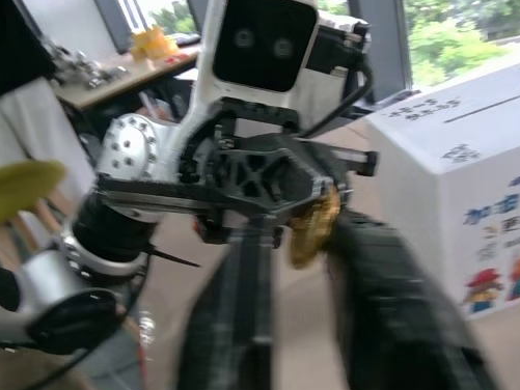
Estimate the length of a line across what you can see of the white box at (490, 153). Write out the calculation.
Actual span ≈ 21.5 cm
Opposite edges: (479, 73), (512, 304)
Span in the image = √((512 − 479)² + (304 − 73)²) = 233 px
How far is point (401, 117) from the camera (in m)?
0.372
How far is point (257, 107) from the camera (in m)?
0.214
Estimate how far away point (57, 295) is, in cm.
31.4
